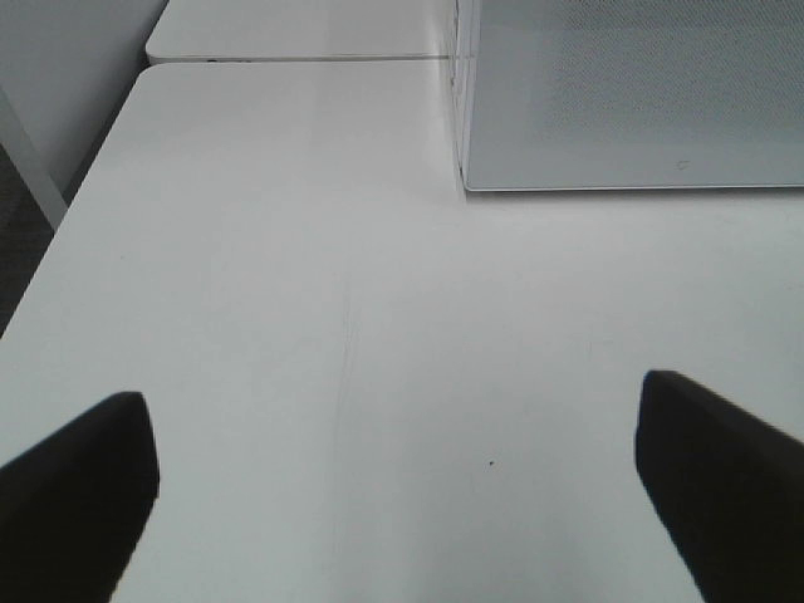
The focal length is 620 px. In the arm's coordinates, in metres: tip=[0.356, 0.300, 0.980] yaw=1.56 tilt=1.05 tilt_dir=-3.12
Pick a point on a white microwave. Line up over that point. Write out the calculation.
White microwave: pixel (579, 93)
Where the gripper would land: below the picture
Error right in the picture ≈ 0.130 m
Error up in the picture ≈ 0.348 m
Picture right, in the arm's axes = (cos(yaw), sin(yaw)) = (cos(1.56), sin(1.56)) = (0.011, 1.000)
Picture up, in the arm's axes = (-sin(yaw), cos(yaw)) = (-1.000, 0.011)
Move = error right × picture right + error up × picture up = 0.130 × (0.011, 1.000) + 0.348 × (-1.000, 0.011) = (-0.347, 0.134) m
Goal = tip + move = (0.356, 0.300) + (-0.347, 0.134) = (0.009, 0.434) m
Distance to move = √((-0.347)² + 0.134²) = 0.372 m
Lined up before moving (within 0.02 m)? 0.372 ≥ 0.02, so no
